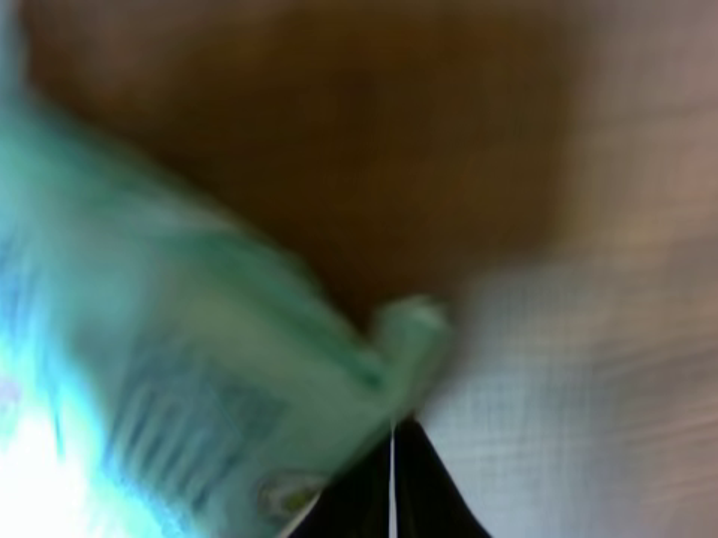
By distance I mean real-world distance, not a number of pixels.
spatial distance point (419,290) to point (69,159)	2.3 inches
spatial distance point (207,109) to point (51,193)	1.1 inches
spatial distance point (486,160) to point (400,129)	0.6 inches
